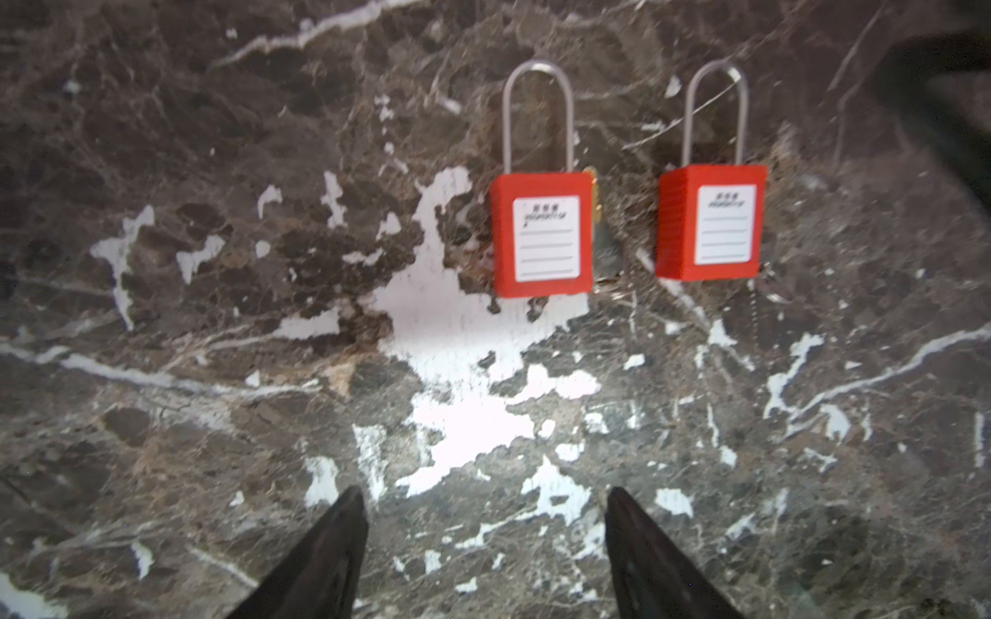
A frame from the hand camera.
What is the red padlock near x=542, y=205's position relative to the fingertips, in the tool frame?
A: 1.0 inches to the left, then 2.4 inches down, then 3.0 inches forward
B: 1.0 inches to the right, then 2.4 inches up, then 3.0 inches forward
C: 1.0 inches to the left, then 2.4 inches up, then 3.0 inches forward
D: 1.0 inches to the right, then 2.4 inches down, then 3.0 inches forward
B: 1.0 inches to the right, then 2.4 inches up, then 3.0 inches forward
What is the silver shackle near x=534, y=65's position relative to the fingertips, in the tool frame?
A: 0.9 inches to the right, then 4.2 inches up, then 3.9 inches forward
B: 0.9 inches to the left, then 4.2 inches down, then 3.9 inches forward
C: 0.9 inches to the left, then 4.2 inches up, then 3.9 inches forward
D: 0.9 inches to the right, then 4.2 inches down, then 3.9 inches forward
A: 0.9 inches to the right, then 4.2 inches up, then 3.9 inches forward
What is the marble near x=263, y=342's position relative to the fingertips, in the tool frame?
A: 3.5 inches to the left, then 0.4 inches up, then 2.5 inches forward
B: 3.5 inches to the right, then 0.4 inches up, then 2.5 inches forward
A: 3.5 inches to the left, then 0.4 inches up, then 2.5 inches forward
